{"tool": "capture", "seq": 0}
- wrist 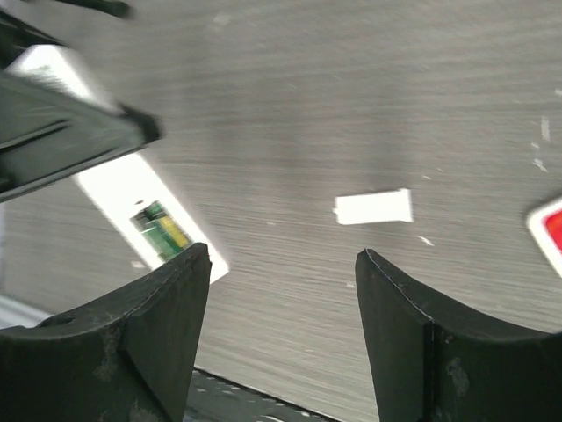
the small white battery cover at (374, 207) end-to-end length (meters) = 0.067
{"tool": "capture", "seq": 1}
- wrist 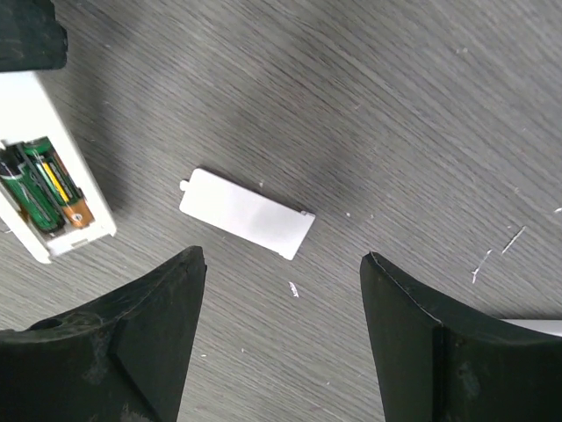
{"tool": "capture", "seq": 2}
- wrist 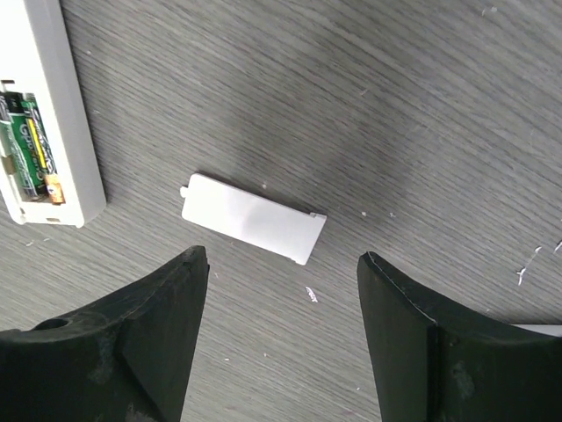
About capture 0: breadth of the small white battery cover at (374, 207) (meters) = 0.026
